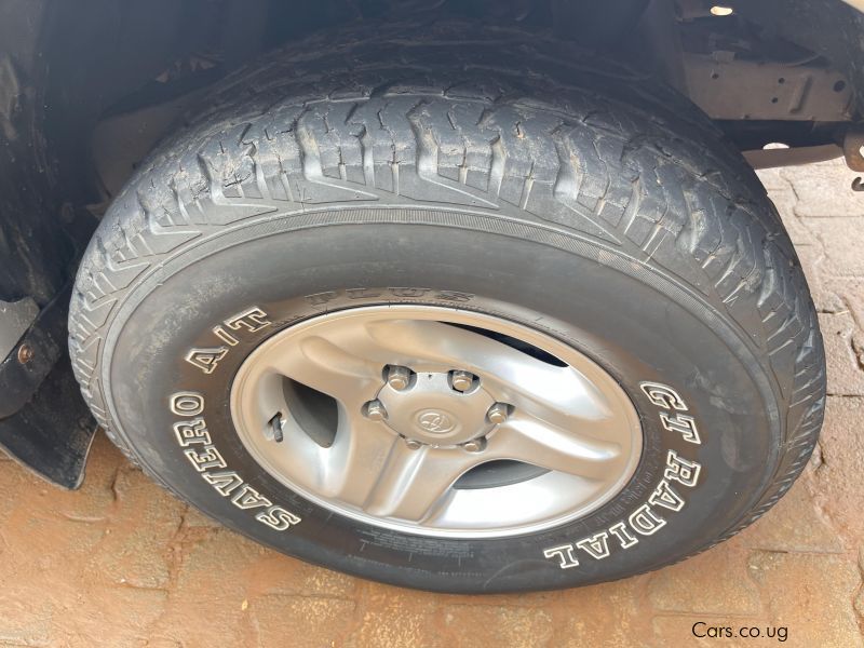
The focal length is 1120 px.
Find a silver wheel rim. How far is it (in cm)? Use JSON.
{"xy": [435, 421], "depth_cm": 122.8}
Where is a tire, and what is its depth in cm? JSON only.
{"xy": [464, 240], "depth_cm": 104.1}
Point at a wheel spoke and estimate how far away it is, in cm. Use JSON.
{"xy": [553, 448], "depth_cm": 123.1}
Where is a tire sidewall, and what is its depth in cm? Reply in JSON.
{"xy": [463, 281], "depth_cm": 106.3}
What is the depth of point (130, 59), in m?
1.293
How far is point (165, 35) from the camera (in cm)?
127.6
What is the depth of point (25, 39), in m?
1.121
